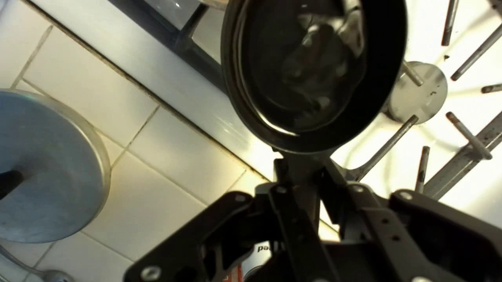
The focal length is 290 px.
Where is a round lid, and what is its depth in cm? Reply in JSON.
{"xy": [51, 168], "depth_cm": 26.7}
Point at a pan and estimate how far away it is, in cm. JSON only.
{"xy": [309, 70], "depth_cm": 16.3}
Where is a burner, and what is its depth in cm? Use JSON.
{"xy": [418, 91], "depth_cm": 30.7}
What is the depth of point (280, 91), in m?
0.167
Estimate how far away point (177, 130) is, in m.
0.293
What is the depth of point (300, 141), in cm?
16.1
